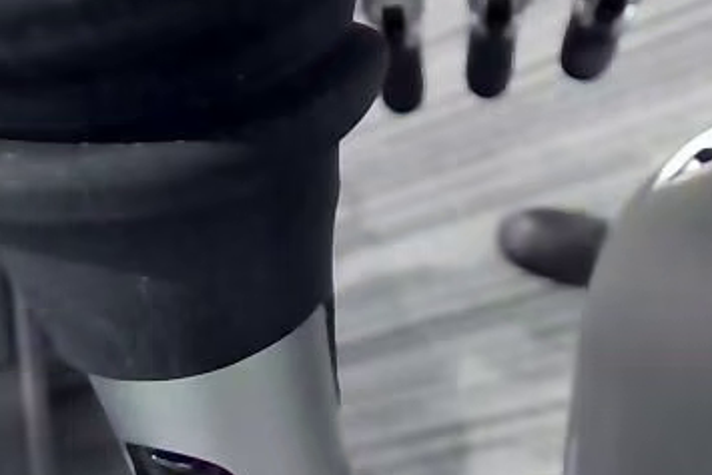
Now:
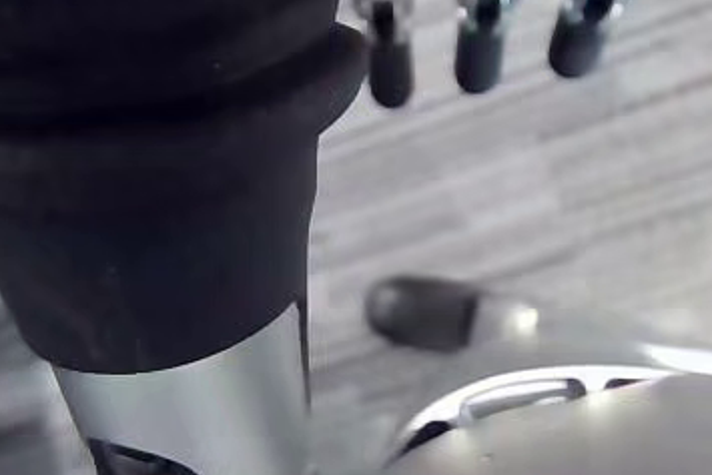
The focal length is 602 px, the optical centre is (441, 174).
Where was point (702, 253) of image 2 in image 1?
out of view
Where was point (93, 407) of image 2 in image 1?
on the gripper
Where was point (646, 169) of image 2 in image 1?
out of view
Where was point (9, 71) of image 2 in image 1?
on the gripper
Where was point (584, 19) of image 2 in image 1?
on the gripper
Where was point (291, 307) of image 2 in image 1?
on the gripper
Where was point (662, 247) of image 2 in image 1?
out of view
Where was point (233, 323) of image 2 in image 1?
on the gripper
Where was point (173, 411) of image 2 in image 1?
on the gripper
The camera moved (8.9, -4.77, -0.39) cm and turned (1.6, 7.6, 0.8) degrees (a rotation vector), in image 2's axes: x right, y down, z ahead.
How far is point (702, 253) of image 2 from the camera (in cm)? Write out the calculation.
In image 1: out of view, so can't triangulate
Depth by eye: about 51.3 cm
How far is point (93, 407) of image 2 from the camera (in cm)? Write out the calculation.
In image 1: it moves with the camera, so can't triangulate
Depth by eye: about 6.1 cm
